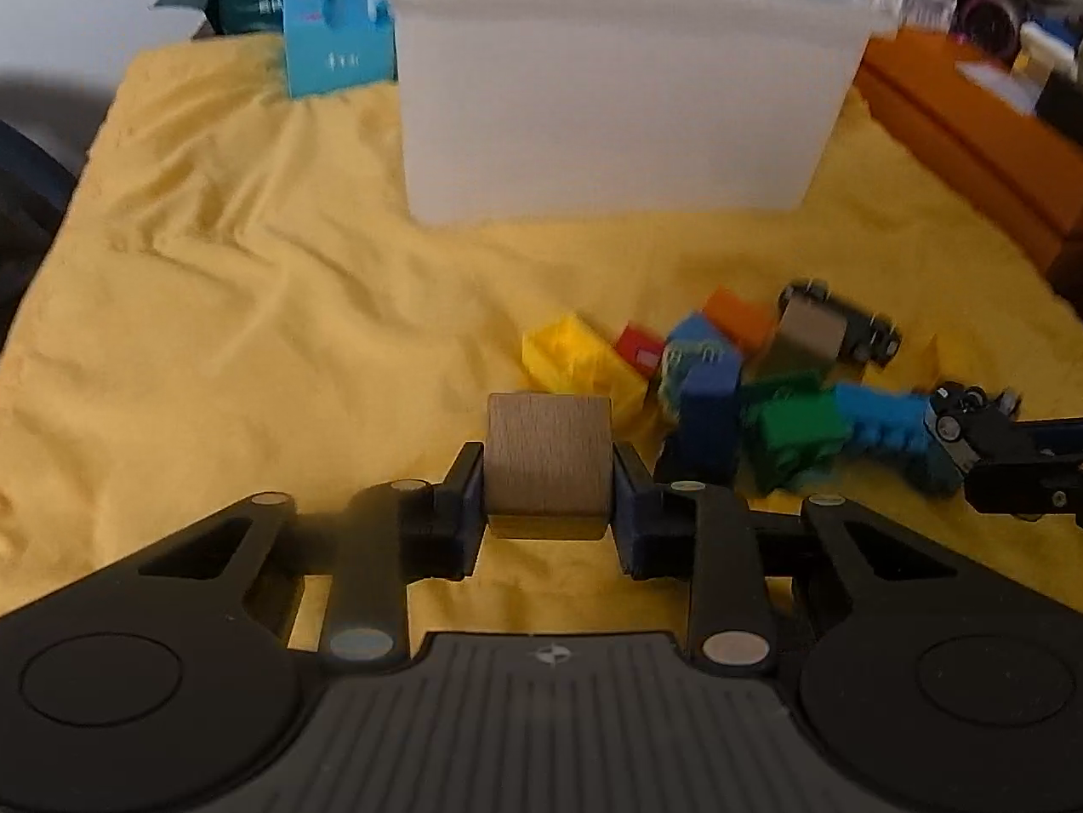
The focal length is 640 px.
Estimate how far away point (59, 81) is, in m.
0.638
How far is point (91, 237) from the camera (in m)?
0.272
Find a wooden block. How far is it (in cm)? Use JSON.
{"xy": [548, 455], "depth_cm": 14.1}
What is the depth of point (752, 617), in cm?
6.6
